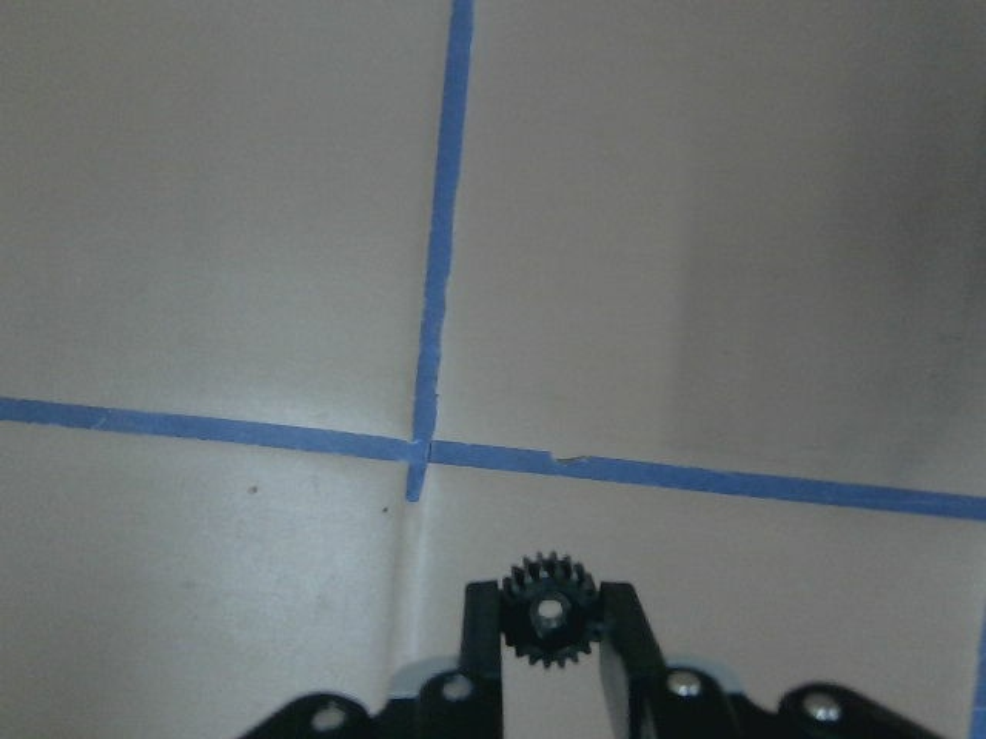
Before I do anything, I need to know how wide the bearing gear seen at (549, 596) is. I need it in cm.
Maybe 2.0 cm.

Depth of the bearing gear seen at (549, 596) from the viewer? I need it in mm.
Maybe 144 mm.

